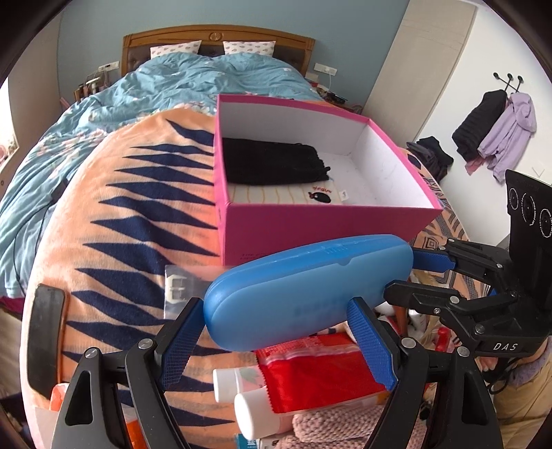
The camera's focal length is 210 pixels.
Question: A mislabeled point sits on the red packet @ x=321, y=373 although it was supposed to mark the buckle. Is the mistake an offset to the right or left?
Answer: right

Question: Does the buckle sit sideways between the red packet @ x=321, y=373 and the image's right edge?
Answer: no

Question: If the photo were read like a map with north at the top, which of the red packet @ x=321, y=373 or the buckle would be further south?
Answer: the red packet

